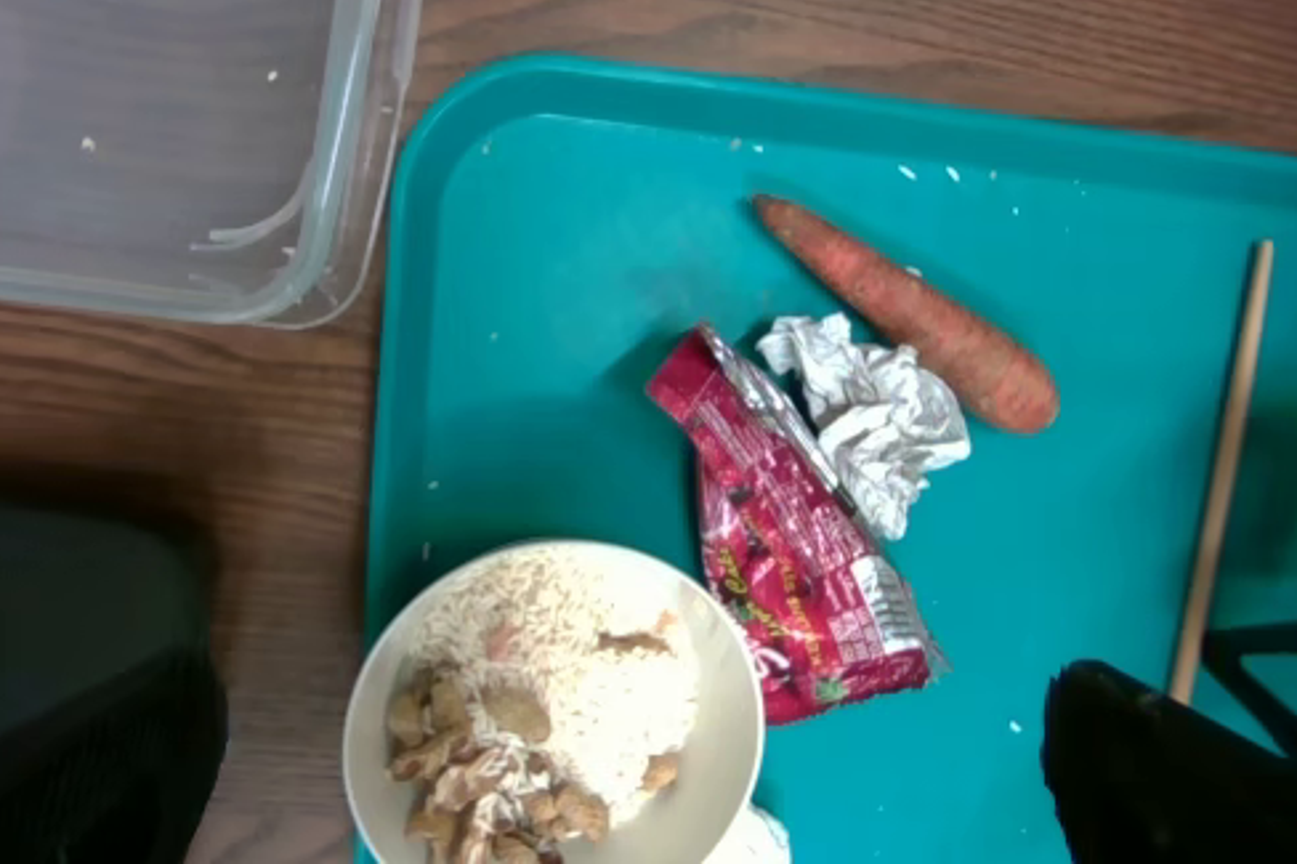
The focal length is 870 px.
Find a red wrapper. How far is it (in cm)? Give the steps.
Pixel: (803, 580)
Edges: (696, 330), (858, 697)
Apparent span = √((858 − 696)² + (697 − 330)²) = 401 px
Physical span ≈ 12.6 cm
Distance from the camera = focal length × physical span ÷ apparent span = 870 × 12.6 ÷ 401 = 27.3 cm
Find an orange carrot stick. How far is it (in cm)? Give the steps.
Pixel: (987, 368)
Edges: (755, 197), (1051, 419)
Apparent span = √((1051 − 755)² + (419 − 197)²) = 370 px
Physical span ≈ 12.2 cm
Distance from the camera = focal length × physical span ÷ apparent span = 870 × 12.2 ÷ 370 = 28.7 cm
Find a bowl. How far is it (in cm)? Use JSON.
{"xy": [684, 820], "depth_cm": 26.5}
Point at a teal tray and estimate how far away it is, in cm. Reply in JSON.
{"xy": [578, 240], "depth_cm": 27.8}
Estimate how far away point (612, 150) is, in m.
0.28
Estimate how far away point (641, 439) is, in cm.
28.8
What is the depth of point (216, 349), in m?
0.26
